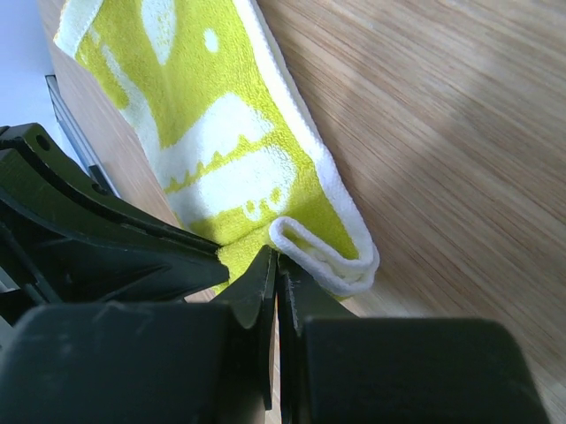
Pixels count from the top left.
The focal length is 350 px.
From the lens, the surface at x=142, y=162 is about 299 millimetres away.
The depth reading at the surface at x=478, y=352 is 32 millimetres.
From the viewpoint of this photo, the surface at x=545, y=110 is 70 millimetres away.
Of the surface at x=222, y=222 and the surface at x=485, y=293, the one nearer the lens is the surface at x=485, y=293.
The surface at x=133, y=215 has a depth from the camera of 180 millimetres.
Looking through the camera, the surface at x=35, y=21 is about 492 millimetres away.
